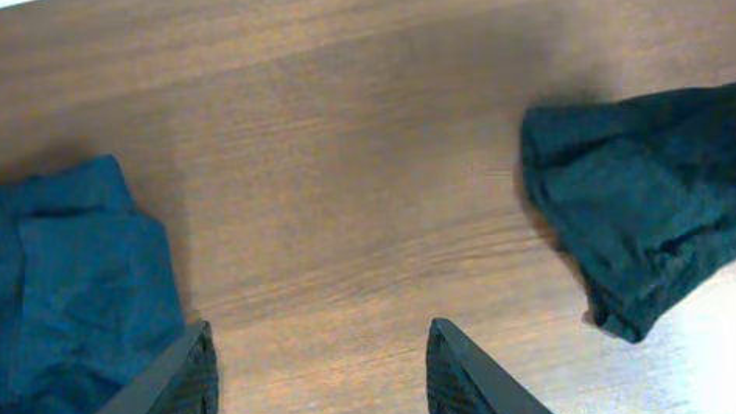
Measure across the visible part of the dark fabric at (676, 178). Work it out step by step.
Physical size: about 18.9 cm
Opposite edges: (666, 93), (691, 289)
Size in pixels = sqrt((691 - 666)^2 + (289 - 93)^2) = 198 px
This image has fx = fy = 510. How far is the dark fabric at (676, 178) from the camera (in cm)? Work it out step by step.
Depth = focal length * physical size / size in pixels = 510 * 18.9 / 198 = 48.7 cm
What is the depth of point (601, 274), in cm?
48.3
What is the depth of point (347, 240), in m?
0.513
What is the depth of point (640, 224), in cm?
47.6
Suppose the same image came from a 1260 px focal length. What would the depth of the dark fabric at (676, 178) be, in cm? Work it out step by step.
Depth = focal length * physical size / size in pixels = 1260 * 18.9 / 198 = 120.3 cm
